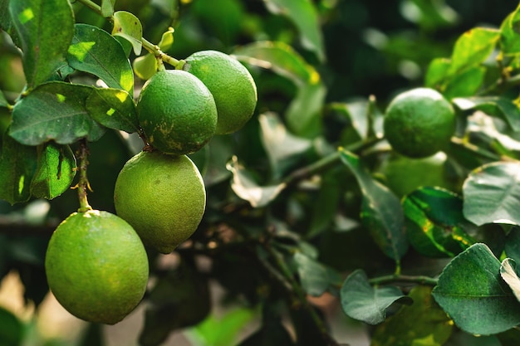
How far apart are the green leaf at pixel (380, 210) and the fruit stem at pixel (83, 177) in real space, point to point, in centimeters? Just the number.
20.5
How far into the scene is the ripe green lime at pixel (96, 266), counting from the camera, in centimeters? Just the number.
40.4
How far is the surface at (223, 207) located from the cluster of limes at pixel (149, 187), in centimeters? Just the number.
20.3
